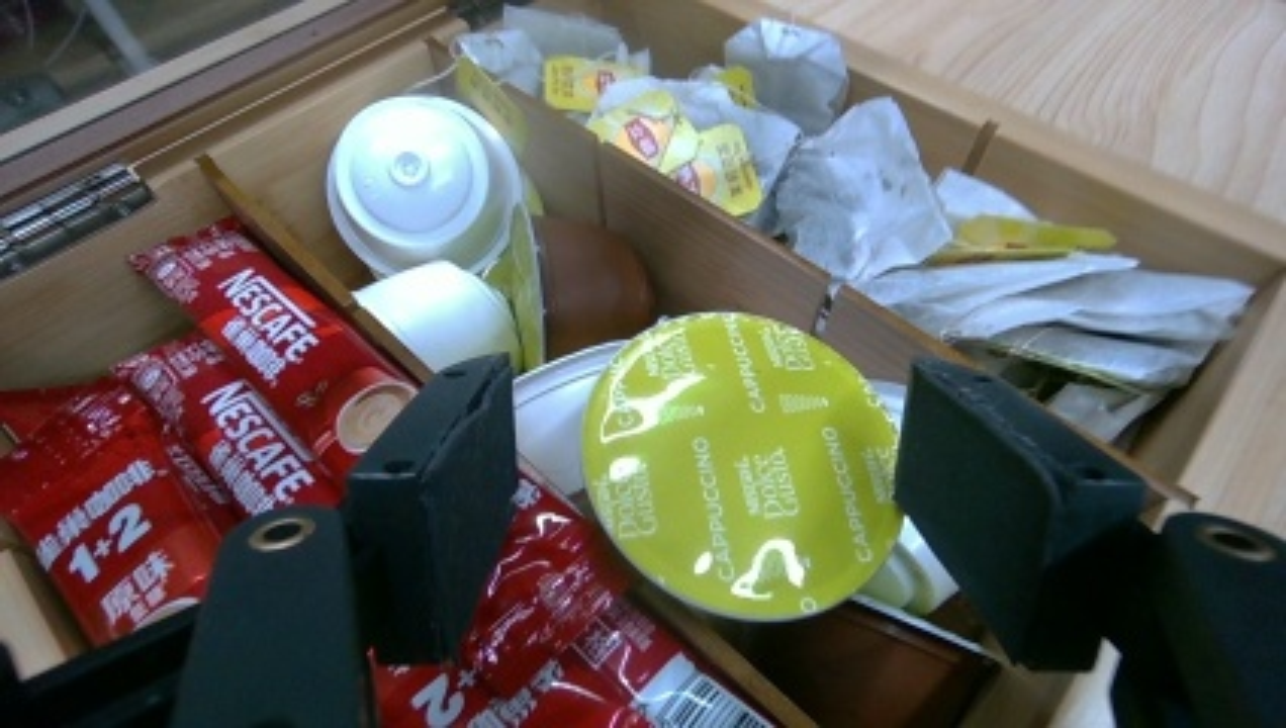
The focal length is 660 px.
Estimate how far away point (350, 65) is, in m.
0.180
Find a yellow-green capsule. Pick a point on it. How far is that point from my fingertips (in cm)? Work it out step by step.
Where the fingertips would meet: pixel (699, 408), depth ≈ 11.4 cm
Yellow-green capsule: pixel (741, 462), depth ≈ 10.2 cm
Ahead = object depth - fingertip depth = 10.2 - 11.4 = -1.2 cm
Right of the fingertips ≈ 0.6 cm
Down from the fingertips ≈ 0.8 cm
Distance = sqrt(ahead^2 + right^2 + down^2) = sqrt((-1.2)^2 + 0.6^2 + 0.8^2) = 1.6 cm
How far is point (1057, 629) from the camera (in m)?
0.063
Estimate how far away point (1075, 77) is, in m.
0.296
